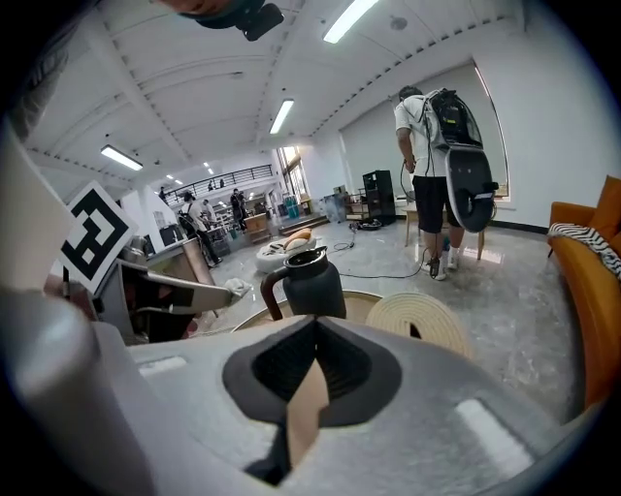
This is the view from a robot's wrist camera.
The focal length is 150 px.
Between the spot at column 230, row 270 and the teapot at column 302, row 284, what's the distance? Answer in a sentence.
The distance of the spot at column 230, row 270 from the teapot at column 302, row 284 is about 2.7 m.
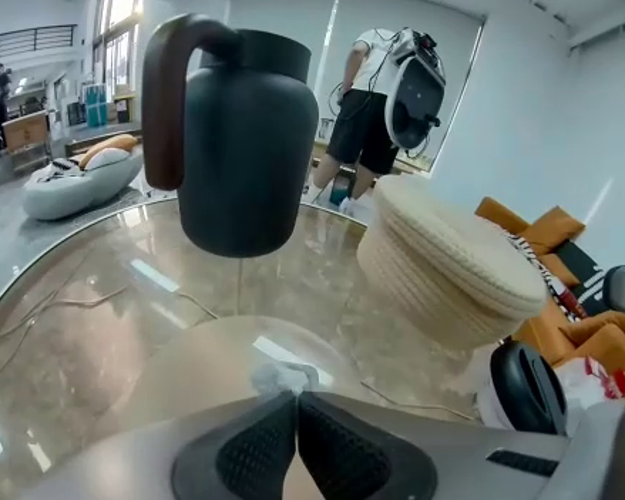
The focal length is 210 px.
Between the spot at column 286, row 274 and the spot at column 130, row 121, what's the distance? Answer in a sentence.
The distance of the spot at column 286, row 274 from the spot at column 130, row 121 is about 5.6 m.
